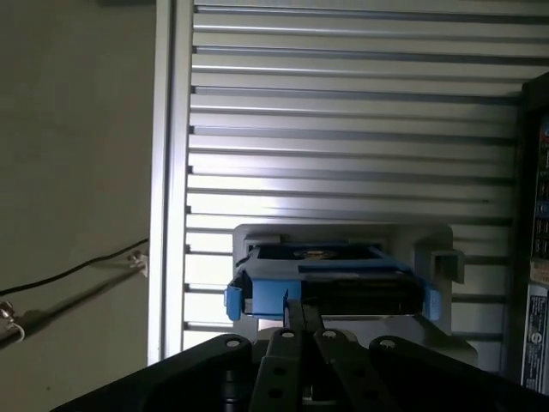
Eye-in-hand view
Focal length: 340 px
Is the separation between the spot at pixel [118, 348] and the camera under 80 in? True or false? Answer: True
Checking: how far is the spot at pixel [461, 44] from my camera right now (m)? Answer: The depth is 0.329 m.
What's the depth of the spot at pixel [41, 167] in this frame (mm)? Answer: Depth: 1154 mm.
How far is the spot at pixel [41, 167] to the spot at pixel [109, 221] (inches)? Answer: It's about 11.7 in.
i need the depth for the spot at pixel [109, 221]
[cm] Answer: Maybe 115.8 cm.
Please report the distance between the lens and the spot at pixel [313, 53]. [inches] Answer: 13.1 in, roughly.
